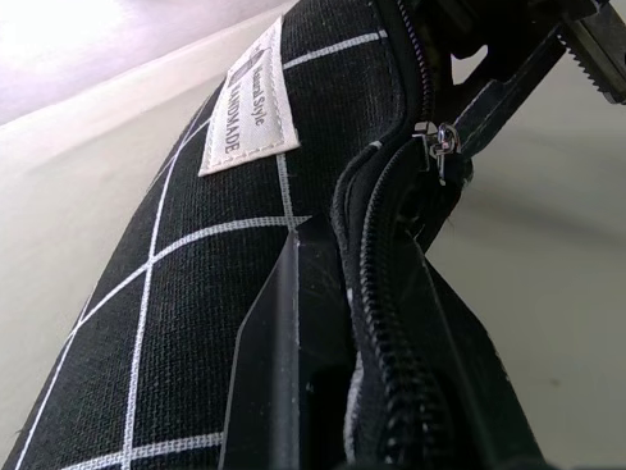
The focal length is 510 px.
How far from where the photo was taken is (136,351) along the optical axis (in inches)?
3.76

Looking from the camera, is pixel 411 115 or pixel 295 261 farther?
pixel 411 115

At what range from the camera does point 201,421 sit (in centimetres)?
8.6

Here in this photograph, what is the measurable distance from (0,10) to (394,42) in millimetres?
427

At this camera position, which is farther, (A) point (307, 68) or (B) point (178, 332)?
(A) point (307, 68)

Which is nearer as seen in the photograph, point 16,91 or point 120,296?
point 120,296

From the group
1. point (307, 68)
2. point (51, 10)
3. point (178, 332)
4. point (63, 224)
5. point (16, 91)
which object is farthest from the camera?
point (51, 10)

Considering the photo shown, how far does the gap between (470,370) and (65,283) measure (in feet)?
0.423

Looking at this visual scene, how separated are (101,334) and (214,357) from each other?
0.030 m

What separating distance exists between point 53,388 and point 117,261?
3.4 centimetres

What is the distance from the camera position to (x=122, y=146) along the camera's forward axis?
0.217 m

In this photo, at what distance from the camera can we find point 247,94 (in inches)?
5.13

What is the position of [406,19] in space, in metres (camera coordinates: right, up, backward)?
(0.024, 0.055, -0.125)

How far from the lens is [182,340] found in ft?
0.311

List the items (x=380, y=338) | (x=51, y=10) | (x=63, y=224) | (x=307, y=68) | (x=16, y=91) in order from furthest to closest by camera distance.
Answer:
1. (x=51, y=10)
2. (x=16, y=91)
3. (x=63, y=224)
4. (x=307, y=68)
5. (x=380, y=338)

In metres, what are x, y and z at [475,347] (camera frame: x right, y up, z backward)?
(0.021, -0.014, -0.065)

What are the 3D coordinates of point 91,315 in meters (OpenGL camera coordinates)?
(-0.052, -0.019, -0.118)

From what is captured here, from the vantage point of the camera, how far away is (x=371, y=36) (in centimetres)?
12.3

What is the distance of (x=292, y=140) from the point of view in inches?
4.45

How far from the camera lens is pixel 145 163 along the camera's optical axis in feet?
0.670

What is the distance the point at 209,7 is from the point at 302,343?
0.377 metres

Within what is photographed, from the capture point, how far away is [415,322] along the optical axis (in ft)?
0.210

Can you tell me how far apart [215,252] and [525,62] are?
0.330 feet
